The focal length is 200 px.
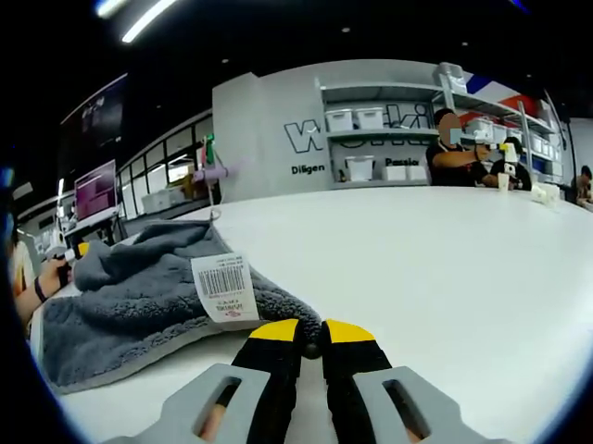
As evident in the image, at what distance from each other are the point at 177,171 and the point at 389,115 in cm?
439.4

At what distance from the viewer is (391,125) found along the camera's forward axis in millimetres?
2208

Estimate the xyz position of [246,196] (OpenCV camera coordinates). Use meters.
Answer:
(-0.912, -0.531, 2.751)

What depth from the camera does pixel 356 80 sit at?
209.6 cm

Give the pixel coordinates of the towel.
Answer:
(149,291)

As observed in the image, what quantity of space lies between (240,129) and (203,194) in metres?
1.116

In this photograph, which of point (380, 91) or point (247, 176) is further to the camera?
point (247, 176)

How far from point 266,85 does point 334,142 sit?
1.427 metres

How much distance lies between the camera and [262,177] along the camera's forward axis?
2.673 m

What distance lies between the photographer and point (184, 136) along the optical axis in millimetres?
3305

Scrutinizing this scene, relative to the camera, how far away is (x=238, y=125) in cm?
244.1

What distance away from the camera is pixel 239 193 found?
108.01 inches

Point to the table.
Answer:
(445,259)

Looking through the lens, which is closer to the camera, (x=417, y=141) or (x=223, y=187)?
(x=417, y=141)

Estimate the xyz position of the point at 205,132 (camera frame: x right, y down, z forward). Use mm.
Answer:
(-2091, -2035, 3210)

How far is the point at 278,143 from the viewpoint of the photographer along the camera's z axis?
2589 mm

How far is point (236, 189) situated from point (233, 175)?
0.219 metres

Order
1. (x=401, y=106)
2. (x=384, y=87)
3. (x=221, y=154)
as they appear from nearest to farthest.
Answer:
(x=384, y=87)
(x=401, y=106)
(x=221, y=154)

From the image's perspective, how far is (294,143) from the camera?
2561mm
